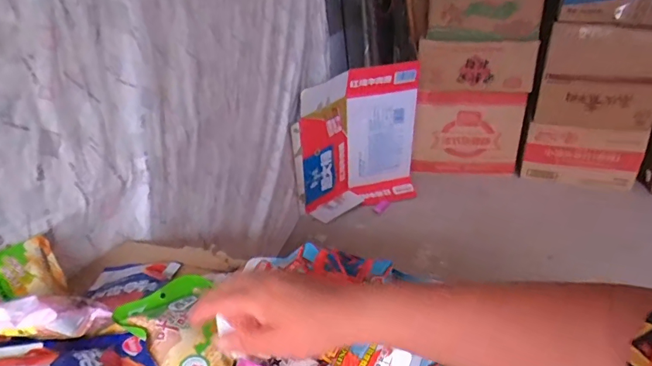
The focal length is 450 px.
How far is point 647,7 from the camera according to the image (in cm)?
150.7

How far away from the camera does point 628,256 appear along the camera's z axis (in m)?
1.41

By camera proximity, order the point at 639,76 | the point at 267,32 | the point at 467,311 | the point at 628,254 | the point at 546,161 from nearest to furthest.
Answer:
1. the point at 467,311
2. the point at 267,32
3. the point at 628,254
4. the point at 639,76
5. the point at 546,161

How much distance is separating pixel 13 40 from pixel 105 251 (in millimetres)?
333

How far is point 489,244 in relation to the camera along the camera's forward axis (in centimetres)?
163.7

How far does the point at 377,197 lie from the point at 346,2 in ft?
2.46

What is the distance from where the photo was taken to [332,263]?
58.5cm

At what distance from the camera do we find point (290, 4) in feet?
4.43

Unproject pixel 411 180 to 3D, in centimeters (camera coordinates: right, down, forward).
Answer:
(35.2, -1.1, 184.8)

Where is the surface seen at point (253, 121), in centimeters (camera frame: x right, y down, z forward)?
(-19.4, -16.5, 120.8)

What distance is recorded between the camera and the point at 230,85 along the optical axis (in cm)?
107.7

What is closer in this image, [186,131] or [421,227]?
[186,131]

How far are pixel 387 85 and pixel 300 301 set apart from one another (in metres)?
1.28

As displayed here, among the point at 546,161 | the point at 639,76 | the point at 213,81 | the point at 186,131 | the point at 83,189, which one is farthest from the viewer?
the point at 546,161

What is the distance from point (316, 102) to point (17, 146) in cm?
104.2

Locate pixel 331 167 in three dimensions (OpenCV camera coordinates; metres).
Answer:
(0.021, -0.058, 1.692)

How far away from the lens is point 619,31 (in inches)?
59.69

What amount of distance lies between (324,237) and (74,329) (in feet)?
3.85

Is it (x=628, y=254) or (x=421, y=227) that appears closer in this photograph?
(x=628, y=254)

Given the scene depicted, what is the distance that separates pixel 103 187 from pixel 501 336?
607 millimetres

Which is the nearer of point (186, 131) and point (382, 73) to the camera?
point (186, 131)

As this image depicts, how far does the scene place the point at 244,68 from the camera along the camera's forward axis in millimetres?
1118

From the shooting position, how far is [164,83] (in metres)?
0.82
